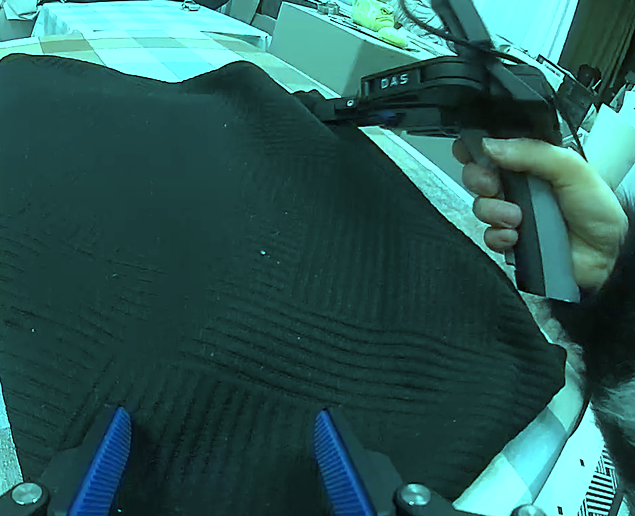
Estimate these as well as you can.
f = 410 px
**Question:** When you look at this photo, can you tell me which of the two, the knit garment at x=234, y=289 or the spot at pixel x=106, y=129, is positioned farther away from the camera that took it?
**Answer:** It's the spot at pixel x=106, y=129.

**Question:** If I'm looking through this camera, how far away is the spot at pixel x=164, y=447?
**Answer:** 124 mm from the camera.

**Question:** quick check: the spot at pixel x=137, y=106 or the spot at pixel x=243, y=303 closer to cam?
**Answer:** Looks like the spot at pixel x=243, y=303.

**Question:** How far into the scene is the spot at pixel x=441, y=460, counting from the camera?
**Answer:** Its depth is about 161 mm.

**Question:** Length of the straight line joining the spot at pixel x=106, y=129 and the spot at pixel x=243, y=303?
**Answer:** Approximately 166 mm.

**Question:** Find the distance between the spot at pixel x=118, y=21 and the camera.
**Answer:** The spot at pixel x=118, y=21 sits about 1062 mm away.

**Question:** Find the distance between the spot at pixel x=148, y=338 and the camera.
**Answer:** The camera is 152 mm from the spot at pixel x=148, y=338.

